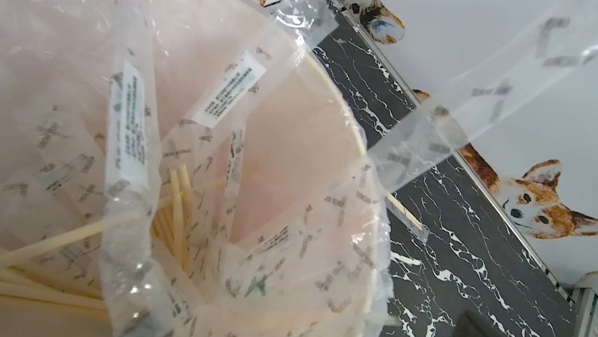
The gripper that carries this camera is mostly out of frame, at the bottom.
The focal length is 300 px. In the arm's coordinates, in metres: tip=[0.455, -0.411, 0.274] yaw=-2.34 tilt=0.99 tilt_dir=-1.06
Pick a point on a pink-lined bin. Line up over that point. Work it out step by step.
Pink-lined bin: pixel (345, 106)
Spot straight below the gripper: (215, 320)
Gap right in the image ≈ 0.020 m
Gap up in the image ≈ 0.090 m
Image right, in the arm's axes = (cos(yaw), sin(yaw)) = (cos(-2.34), sin(-2.34)) = (-0.696, -0.718)
Image up, in the arm's axes = (-sin(yaw), cos(yaw)) = (0.718, -0.696)
Move = gap right * image right + gap up * image up = 0.020 * (-0.696, -0.718) + 0.090 * (0.718, -0.696) = (0.051, -0.077) m
Goal = tip + move = (0.455, -0.411) + (0.051, -0.077) = (0.506, -0.488) m
Distance to move = sqrt(0.051^2 + (-0.077)^2) = 0.092 m
Lined up before the move (within 0.02 m)? 0.092 >= 0.02, so no
